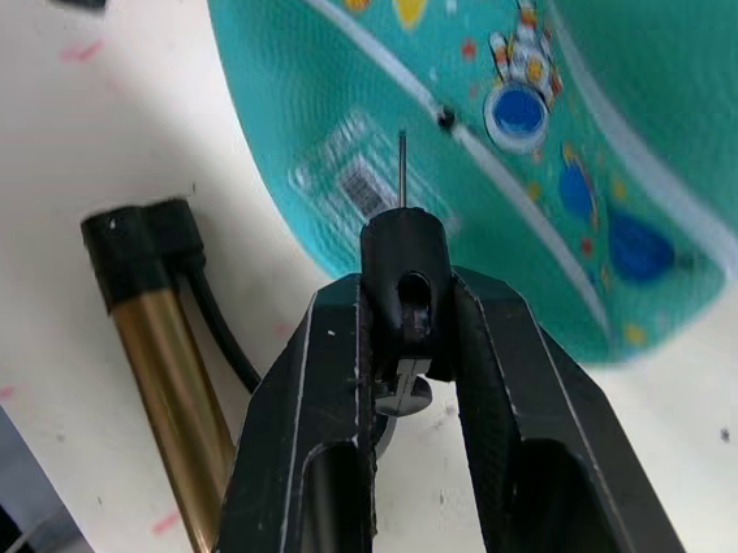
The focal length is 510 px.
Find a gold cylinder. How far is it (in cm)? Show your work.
Position in the image: (186, 418)
Endpoints: (156, 438), (222, 415)
Apparent span = √((222 - 156)² + (438 - 415)²) = 70 px
True span ≈ 2.8 cm
Depth = focal length × true span / apparent span = 510 × 2.8 / 70 = 20.4 cm
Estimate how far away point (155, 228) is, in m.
0.232
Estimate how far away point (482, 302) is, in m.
0.079
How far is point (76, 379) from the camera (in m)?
0.240
